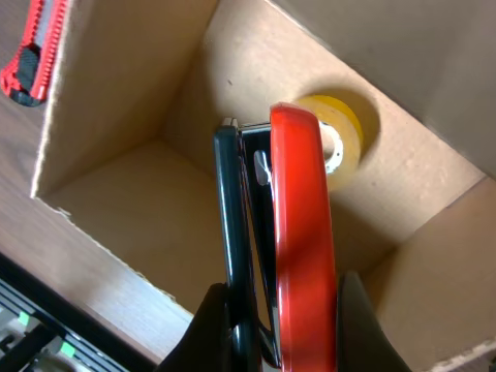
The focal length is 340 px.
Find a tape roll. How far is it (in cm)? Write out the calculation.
Position in the image: (331, 110)
Edge pixels: (320, 95), (351, 176)
Size in the image = √((351 - 320)² + (176 - 95)²) = 87 px
Real size ≈ 5.0 cm
Distance from the camera = focal length · real size / size in the image = 340 · 5.0 / 87 = 19.5 cm
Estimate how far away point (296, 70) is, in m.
0.20
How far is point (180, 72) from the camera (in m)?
0.21
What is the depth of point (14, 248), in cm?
37.6
